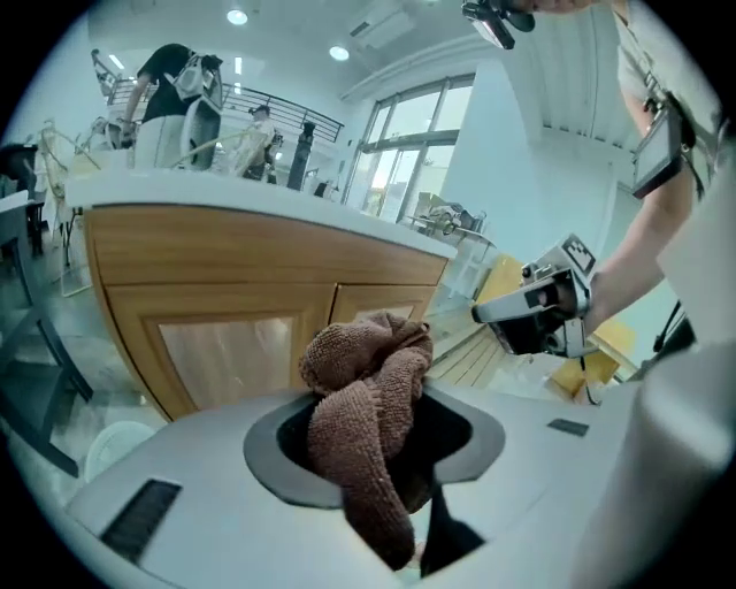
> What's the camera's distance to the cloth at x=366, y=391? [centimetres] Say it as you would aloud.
Seven centimetres.
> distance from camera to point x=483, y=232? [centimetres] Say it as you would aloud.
One hundred sixty-seven centimetres.
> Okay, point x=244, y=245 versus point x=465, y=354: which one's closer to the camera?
Point x=244, y=245.
